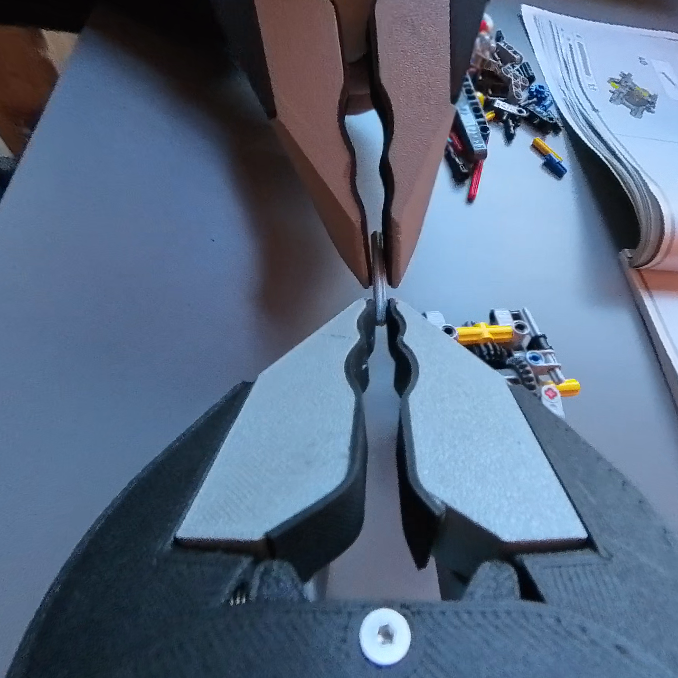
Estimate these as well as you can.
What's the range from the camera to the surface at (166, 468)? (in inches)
It's roughly 3.1 in from the lens.
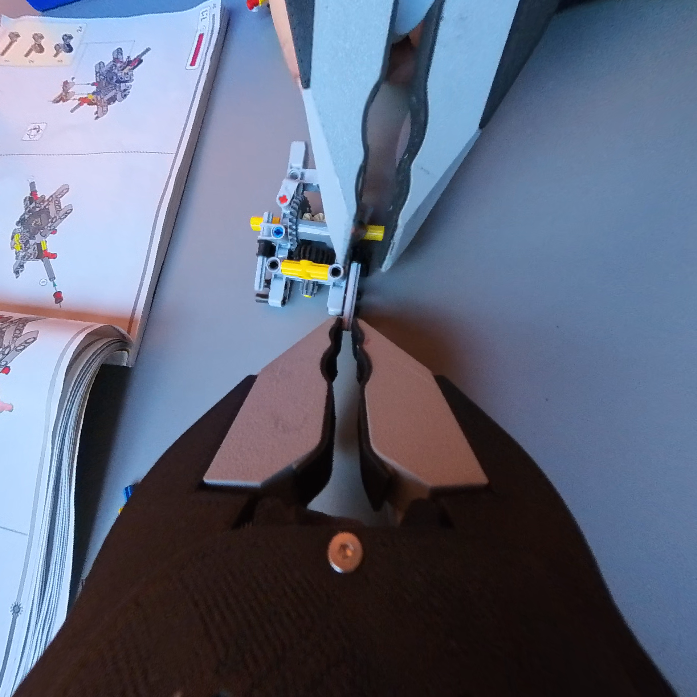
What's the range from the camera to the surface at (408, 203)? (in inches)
It's roughly 4.7 in from the lens.
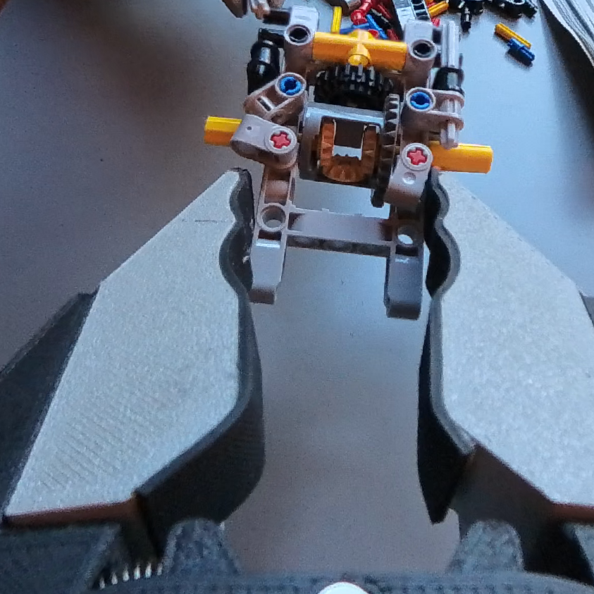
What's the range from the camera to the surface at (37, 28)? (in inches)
It's roughly 12.1 in from the lens.
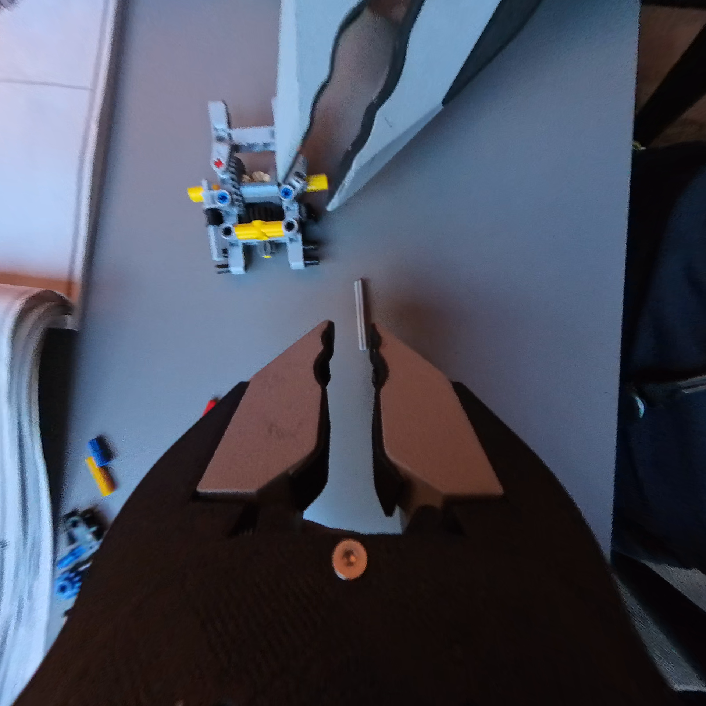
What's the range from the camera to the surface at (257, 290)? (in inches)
It's roughly 6.7 in from the lens.
